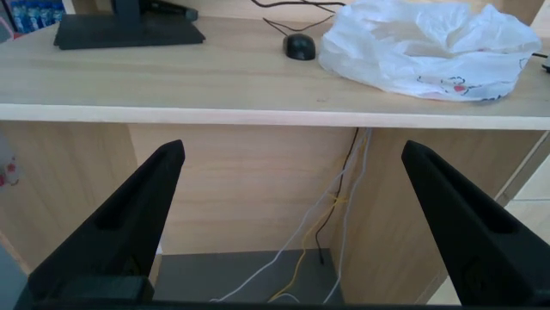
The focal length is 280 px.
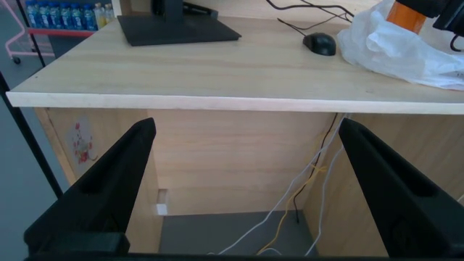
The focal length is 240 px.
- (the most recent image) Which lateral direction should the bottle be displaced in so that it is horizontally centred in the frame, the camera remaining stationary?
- right
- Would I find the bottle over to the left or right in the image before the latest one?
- left
